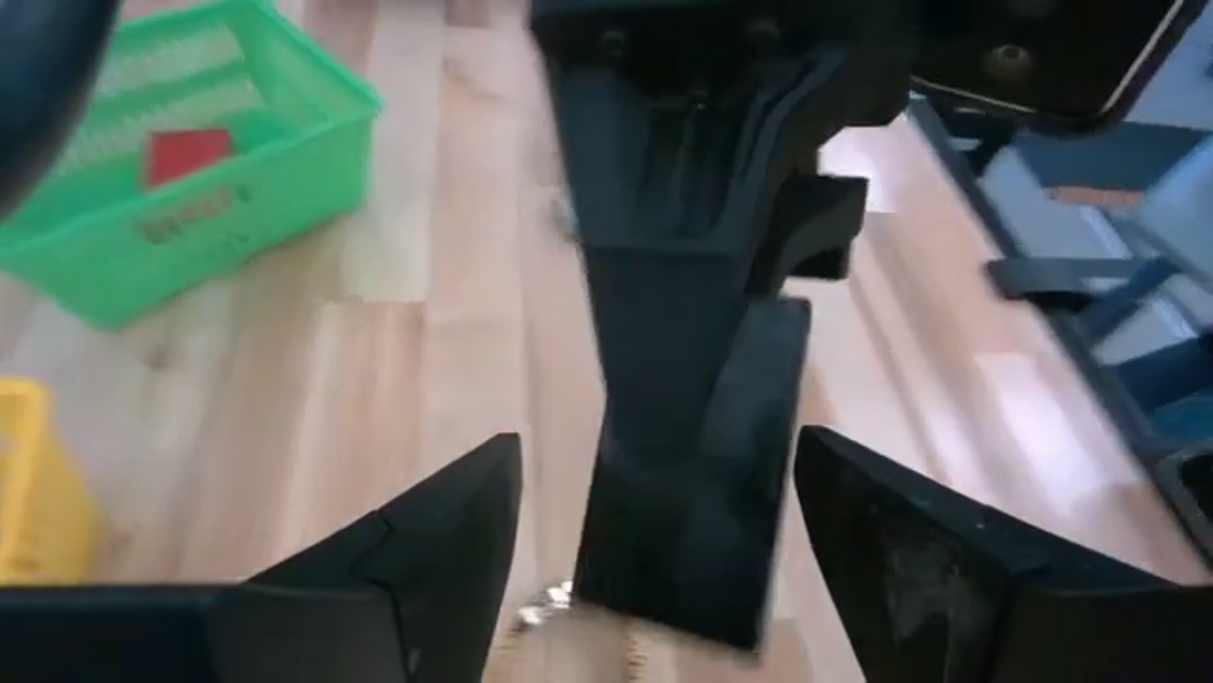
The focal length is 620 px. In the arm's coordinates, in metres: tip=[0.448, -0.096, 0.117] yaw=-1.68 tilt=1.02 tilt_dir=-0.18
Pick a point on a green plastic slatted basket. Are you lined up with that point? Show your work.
Green plastic slatted basket: pixel (110, 243)
Going straight down, the gripper lands at: (667, 455)
Error right in the image ≈ -0.183 m
Error up in the image ≈ 0.112 m
Image right, in the arm's axes = (cos(yaw), sin(yaw)) = (cos(-1.68), sin(-1.68)) = (-0.109, -0.994)
Image up, in the arm's axes = (-sin(yaw), cos(yaw)) = (0.994, -0.109)
Move = error right × image right + error up × image up = -0.183 × (-0.109, -0.994) + 0.112 × (0.994, -0.109) = (0.131, 0.170) m
New position = tip + move = (0.448, -0.096) + (0.131, 0.170) = (0.579, 0.074) m
Length of the move = √(0.131² + 0.170²) = 0.215 m
Lined up (within 0.02 m)? 0.215 ≥ 0.02, so no
